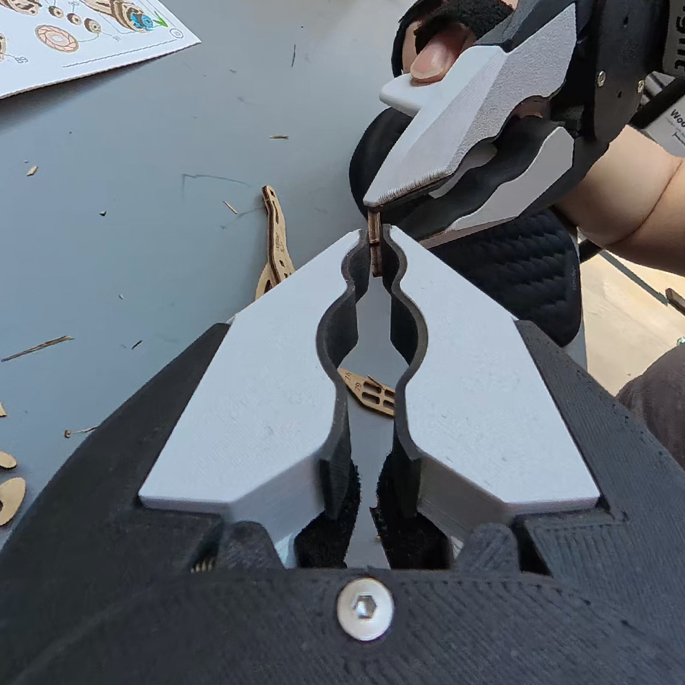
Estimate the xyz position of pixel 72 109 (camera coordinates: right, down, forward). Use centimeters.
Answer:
(-10.8, -9.5, 19.1)

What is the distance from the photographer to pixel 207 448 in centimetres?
7.6

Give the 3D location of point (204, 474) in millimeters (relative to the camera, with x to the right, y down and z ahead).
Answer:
(-19, 18, 73)

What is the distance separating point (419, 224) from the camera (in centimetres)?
15.9

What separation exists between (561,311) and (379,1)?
11.73 inches

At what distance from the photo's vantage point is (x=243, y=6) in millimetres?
270

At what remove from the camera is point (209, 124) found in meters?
0.224

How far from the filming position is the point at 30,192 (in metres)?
0.172

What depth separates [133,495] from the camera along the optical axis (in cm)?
7.2

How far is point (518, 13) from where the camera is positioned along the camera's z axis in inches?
5.37

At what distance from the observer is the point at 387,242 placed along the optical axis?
0.396 feet

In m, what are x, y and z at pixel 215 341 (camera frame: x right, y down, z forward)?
(-0.024, -0.001, 0.095)

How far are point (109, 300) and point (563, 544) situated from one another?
16.0 cm

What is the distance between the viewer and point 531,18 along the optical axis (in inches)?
5.36
